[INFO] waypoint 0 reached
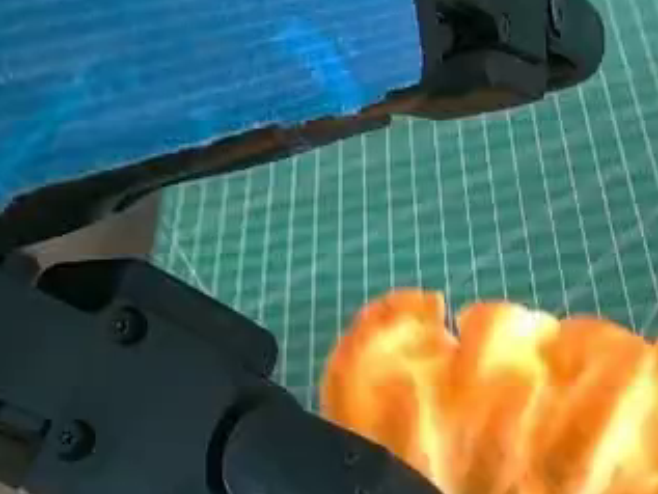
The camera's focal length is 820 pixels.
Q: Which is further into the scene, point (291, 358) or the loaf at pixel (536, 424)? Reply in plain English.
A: Point (291, 358), I'd say.
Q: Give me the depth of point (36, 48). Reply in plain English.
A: Its depth is about 6.0 cm.
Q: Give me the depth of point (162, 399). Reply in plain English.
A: Close to 8.9 cm.
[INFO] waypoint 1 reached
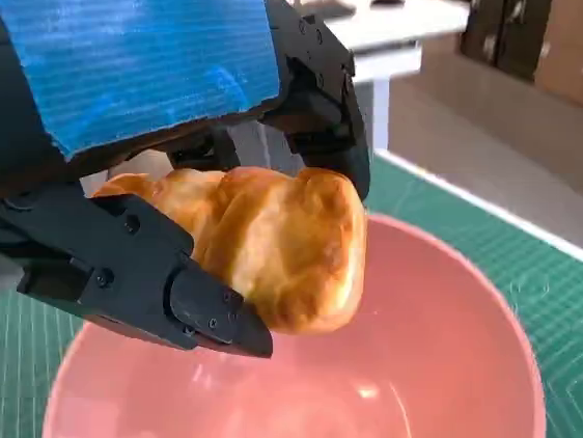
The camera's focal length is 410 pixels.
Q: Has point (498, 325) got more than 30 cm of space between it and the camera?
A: no
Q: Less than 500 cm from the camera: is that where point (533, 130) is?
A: yes
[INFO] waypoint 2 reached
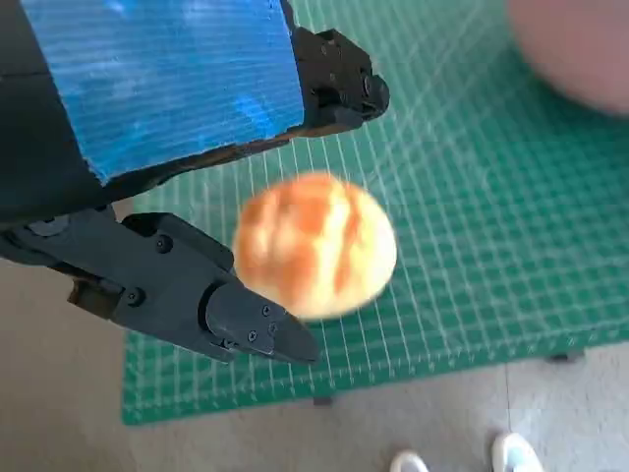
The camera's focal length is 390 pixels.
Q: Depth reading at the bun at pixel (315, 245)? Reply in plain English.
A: Its depth is about 16.2 cm.
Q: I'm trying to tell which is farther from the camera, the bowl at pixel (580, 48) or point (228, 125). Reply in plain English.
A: The bowl at pixel (580, 48), I'd say.
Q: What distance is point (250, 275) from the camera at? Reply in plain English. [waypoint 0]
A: 31.4 cm.
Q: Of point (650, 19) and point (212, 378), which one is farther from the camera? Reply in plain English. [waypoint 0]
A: Point (650, 19) is deeper.
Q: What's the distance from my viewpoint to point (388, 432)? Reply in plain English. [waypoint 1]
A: That's 22.5 cm.
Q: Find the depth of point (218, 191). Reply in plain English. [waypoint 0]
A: 34.8 cm from the camera.
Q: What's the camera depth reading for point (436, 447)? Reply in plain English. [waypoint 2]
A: Close to 56.1 cm.
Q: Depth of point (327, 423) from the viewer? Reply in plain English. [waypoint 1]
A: Around 23.6 cm.
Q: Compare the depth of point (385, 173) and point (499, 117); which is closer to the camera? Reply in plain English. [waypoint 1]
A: It's point (385, 173).
